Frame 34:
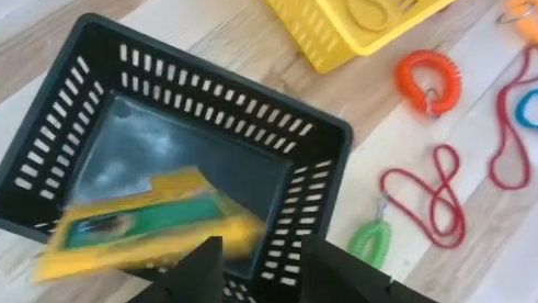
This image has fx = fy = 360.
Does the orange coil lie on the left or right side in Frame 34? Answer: Right.
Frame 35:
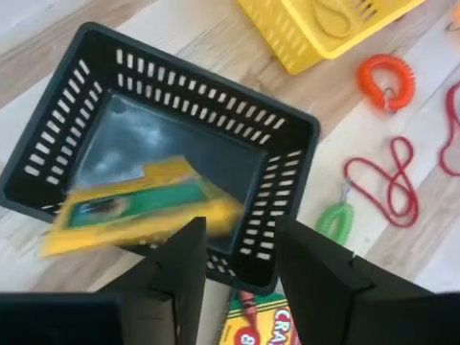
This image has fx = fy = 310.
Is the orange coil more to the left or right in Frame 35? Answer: Right.
